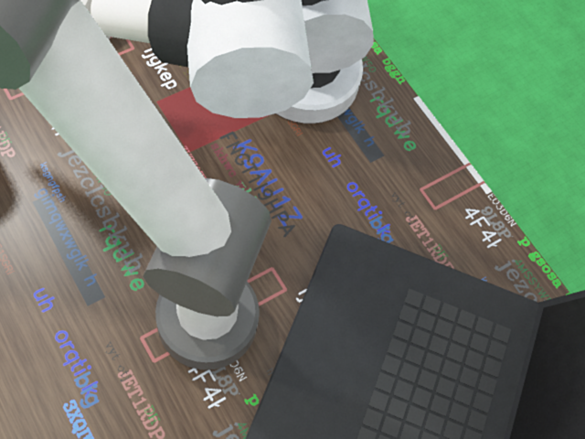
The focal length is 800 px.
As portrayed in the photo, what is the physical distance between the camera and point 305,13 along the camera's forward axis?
2.510 feet

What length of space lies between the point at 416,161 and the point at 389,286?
0.16 metres

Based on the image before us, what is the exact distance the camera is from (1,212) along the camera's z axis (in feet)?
2.72

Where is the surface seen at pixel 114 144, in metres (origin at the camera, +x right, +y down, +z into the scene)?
(-0.108, -0.045, 0.486)

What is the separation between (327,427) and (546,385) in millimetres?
209

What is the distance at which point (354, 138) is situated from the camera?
912mm

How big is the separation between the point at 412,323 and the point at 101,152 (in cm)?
42.6

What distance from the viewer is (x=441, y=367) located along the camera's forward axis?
793 mm

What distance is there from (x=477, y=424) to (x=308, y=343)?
0.591ft

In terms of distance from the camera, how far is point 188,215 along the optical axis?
557 millimetres

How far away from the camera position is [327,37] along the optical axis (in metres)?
0.79

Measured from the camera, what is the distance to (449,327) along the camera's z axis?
0.81 metres

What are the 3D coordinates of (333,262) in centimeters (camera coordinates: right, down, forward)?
(4.2, 4.4, 83.0)

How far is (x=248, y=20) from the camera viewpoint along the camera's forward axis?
0.58 m

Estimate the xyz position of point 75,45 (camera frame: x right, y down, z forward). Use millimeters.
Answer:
(-118, -94, 432)

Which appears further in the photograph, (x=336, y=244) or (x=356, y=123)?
(x=356, y=123)

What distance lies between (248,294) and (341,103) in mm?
253

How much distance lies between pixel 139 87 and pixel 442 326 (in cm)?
44.6

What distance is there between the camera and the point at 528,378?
783 millimetres
